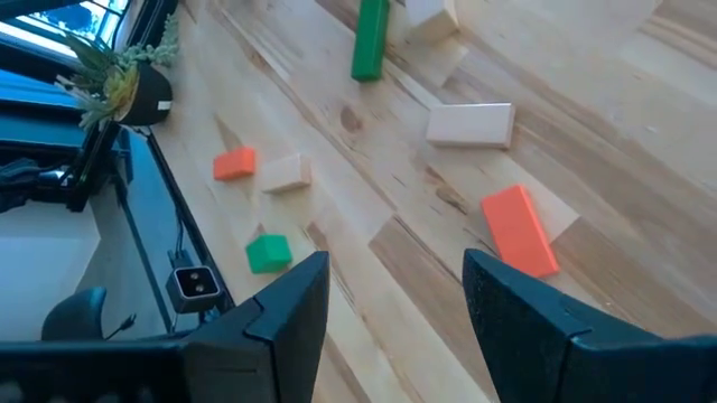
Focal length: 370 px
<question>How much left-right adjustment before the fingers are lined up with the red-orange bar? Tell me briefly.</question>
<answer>91 millimetres to the right.</answer>
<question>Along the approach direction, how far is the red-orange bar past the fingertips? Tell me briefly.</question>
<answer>121 millimetres forward.</answer>
